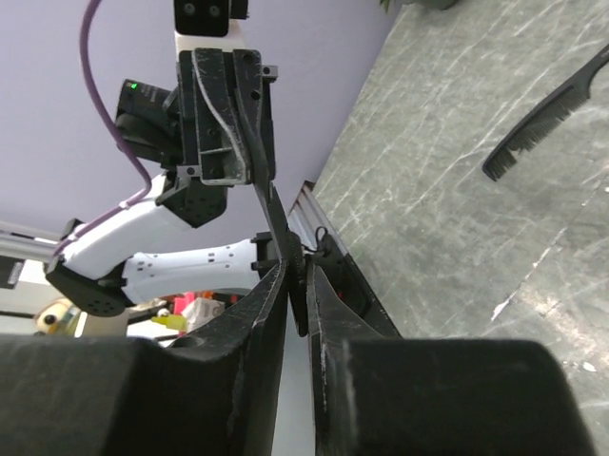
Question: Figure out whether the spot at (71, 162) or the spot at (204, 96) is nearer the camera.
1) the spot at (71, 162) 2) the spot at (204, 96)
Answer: 2) the spot at (204, 96)

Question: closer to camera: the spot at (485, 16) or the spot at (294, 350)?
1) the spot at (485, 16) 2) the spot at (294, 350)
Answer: 1) the spot at (485, 16)

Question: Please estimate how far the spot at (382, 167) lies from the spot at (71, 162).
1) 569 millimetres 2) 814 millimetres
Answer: 1) 569 millimetres

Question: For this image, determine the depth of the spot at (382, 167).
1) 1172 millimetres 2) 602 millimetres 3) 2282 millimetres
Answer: 2) 602 millimetres

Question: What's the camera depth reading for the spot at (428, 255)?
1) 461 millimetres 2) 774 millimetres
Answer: 1) 461 millimetres

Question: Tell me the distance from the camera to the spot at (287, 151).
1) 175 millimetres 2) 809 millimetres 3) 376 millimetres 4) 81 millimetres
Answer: 2) 809 millimetres

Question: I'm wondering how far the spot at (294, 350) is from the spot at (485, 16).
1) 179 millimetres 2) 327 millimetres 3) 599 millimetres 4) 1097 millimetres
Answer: 3) 599 millimetres

